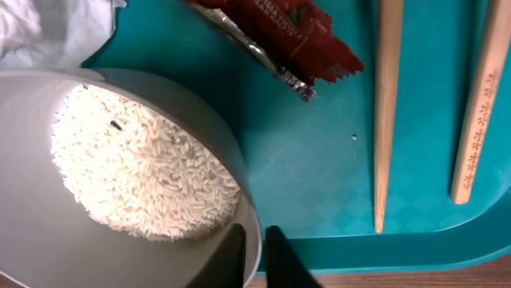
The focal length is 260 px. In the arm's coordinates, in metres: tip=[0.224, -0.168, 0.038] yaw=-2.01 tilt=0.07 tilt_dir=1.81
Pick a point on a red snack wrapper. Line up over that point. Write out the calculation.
Red snack wrapper: at (288, 26)
Spot straight below the gripper: (259, 168)
Error right in the image: about 0.008 m
Error up in the image: about 0.069 m
Image right, in the arm's axes = (cos(yaw), sin(yaw)) = (cos(-2.01), sin(-2.01)) = (-0.425, -0.905)
Image up, in the arm's axes = (-sin(yaw), cos(yaw)) = (0.905, -0.425)
Move = error right * image right + error up * image up = 0.008 * (-0.425, -0.905) + 0.069 * (0.905, -0.425) = (0.059, -0.037) m
Target = tip + move = (0.224, -0.168) + (0.059, -0.037) = (0.283, -0.205) m
Distance to move = sqrt(0.059^2 + (-0.037)^2) = 0.070 m
Lined up before the move (within 0.02 m)? 0.070 >= 0.02, so no
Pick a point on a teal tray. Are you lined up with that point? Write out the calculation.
Teal tray: at (309, 162)
Spot straight below the gripper: (259, 168)
Error right in the image: about 0.024 m
Error up in the image: about 0.005 m
Image right, in the arm's axes = (cos(yaw), sin(yaw)) = (cos(-2.01), sin(-2.01)) = (-0.425, -0.905)
Image up, in the arm's axes = (-sin(yaw), cos(yaw)) = (0.905, -0.425)
Move = error right * image right + error up * image up = 0.024 * (-0.425, -0.905) + 0.005 * (0.905, -0.425) = (-0.006, -0.024) m
Target = tip + move = (0.224, -0.168) + (-0.006, -0.024) = (0.218, -0.192) m
Distance to move = sqrt((-0.006)^2 + (-0.024)^2) = 0.025 m
Lined up (within 0.02 m)? 0.025 >= 0.02, so no
